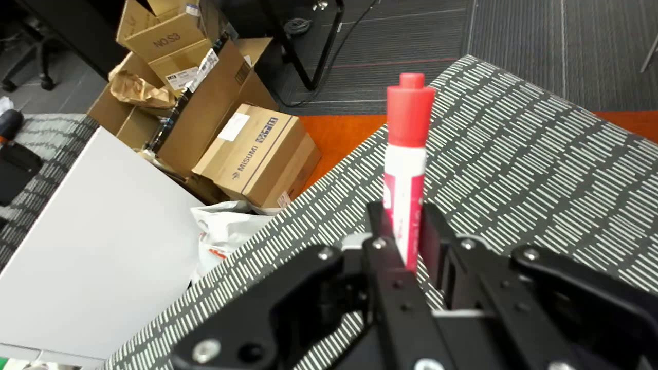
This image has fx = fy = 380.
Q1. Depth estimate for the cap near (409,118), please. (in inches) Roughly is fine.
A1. ~6 inches.

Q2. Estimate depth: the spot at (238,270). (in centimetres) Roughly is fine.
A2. ~46 centimetres.

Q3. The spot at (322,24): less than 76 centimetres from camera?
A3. Nope.

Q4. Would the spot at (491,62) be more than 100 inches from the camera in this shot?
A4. Nope.

